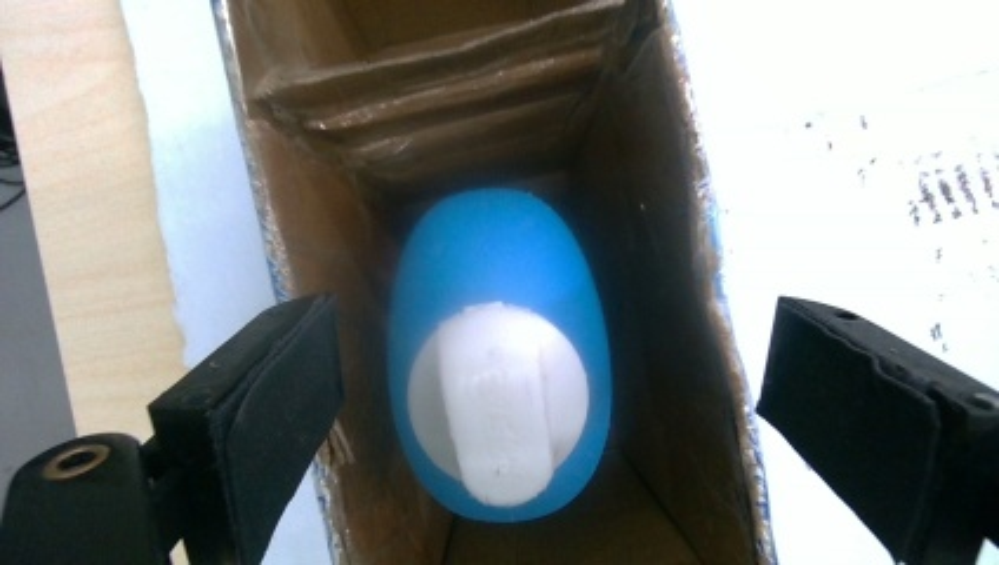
i need the depth for the white cap seen at x=498, y=375 3.5 inches from the camera.
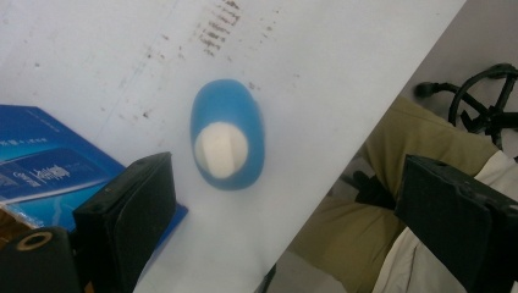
i need the depth for the white cap seen at x=220, y=143 6.1 inches from the camera.
